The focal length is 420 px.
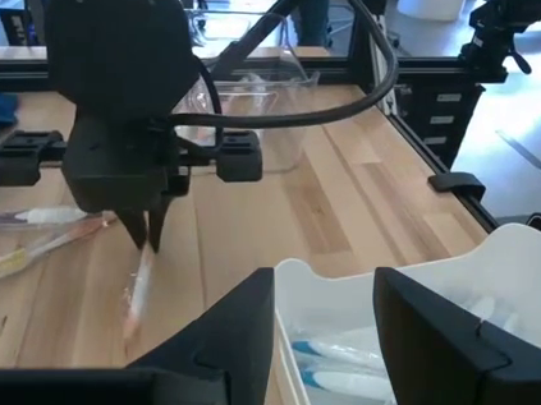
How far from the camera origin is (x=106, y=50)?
18.5 cm

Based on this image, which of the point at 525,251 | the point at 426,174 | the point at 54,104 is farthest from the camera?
the point at 54,104

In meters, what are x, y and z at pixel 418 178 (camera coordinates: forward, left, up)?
(0.464, -0.169, 0.028)

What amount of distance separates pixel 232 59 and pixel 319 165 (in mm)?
238

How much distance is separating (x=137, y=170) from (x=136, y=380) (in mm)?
206

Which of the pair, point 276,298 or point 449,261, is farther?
point 449,261

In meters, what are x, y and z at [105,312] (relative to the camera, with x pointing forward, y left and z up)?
(0.304, 0.119, -0.080)

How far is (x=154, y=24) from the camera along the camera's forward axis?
7.34 inches

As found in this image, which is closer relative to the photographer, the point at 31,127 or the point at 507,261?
the point at 507,261

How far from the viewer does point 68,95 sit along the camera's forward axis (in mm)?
188

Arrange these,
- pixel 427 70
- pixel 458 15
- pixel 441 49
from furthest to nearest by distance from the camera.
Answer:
pixel 458 15 → pixel 441 49 → pixel 427 70

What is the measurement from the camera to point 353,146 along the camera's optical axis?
0.514 meters

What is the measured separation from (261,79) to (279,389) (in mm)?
458

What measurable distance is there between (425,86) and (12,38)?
7.490 ft

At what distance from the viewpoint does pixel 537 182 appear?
201.2 centimetres

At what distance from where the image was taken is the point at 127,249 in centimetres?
35.7

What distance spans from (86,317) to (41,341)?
0.031 m

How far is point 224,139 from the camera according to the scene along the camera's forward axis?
0.302 metres

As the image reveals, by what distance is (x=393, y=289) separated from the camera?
0.290 feet

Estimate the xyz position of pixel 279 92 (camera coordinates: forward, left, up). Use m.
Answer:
(0.400, -0.009, 0.105)

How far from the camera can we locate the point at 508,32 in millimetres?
661

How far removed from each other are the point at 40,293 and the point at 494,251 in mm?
334

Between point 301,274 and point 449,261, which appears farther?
point 449,261
